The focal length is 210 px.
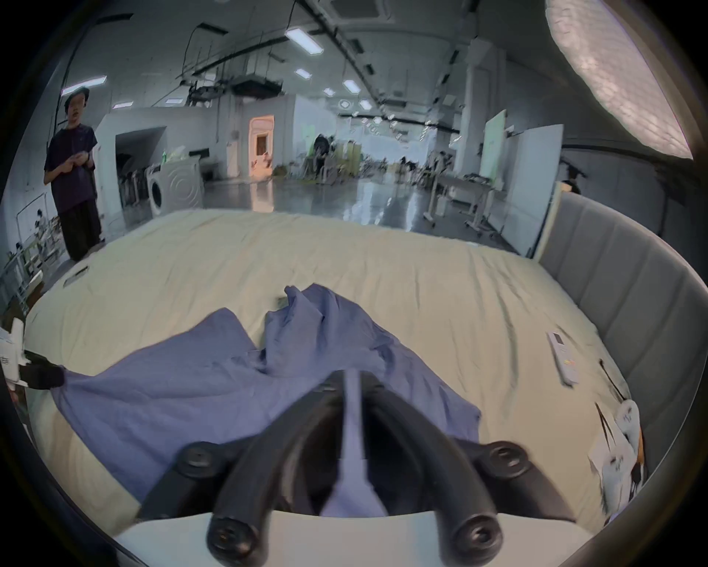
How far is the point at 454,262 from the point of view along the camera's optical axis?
1.896 ft

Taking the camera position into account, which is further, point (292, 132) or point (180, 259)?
point (292, 132)

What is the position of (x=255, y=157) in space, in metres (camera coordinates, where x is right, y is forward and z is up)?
(-3.445, 5.948, 4.407)

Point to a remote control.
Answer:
(563, 357)

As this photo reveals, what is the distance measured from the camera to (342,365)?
0.861 ft

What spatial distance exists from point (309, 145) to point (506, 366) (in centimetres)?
766.4

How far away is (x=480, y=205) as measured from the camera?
9.282 ft

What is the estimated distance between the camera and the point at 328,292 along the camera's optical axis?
361mm

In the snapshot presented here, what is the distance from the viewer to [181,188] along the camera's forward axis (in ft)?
5.75

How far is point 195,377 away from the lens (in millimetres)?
208

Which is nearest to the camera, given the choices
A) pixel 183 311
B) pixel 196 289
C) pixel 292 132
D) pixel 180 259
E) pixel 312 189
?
pixel 183 311

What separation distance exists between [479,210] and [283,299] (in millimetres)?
3501

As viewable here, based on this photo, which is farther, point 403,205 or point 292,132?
point 292,132

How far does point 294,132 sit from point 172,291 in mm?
6995

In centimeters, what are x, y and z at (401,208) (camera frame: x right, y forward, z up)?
(81.2, 342.6, 131.5)

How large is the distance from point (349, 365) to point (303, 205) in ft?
10.72

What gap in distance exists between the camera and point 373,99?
5.03 metres

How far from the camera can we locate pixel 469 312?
1.250ft

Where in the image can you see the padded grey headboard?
(633, 291)
